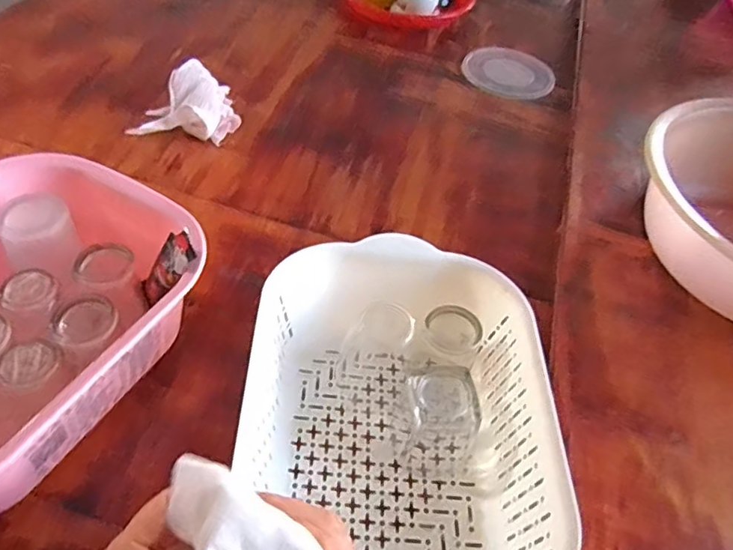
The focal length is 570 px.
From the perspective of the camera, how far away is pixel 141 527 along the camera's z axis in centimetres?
26.8

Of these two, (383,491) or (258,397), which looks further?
(383,491)

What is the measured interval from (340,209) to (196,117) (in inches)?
8.79

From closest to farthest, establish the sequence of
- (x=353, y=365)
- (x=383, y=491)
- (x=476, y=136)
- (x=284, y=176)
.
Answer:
(x=383, y=491) → (x=353, y=365) → (x=284, y=176) → (x=476, y=136)

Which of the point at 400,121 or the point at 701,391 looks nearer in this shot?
the point at 701,391

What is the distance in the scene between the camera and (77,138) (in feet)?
2.328

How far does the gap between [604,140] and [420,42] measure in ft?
1.136

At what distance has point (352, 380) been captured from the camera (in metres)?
0.527

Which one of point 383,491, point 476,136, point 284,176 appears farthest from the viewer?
point 476,136

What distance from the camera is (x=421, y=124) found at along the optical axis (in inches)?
31.90

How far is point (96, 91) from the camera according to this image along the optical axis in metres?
0.786

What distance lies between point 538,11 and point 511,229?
0.601 meters

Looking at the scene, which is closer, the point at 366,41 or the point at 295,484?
the point at 295,484

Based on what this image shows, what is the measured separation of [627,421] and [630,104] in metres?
0.557

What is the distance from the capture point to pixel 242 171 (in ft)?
2.321

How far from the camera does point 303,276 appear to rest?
1.618ft

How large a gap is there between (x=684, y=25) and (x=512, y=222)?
733mm

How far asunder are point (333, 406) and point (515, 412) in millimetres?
155

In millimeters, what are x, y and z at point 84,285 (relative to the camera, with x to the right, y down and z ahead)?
(-232, 8, 459)

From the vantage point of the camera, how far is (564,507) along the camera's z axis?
1.236 ft

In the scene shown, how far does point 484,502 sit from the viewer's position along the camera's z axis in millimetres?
458

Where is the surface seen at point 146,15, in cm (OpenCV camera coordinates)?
(-36.6, -43.1, 93.2)

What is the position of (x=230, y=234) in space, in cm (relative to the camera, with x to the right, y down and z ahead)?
(-15.4, -4.5, 63.6)
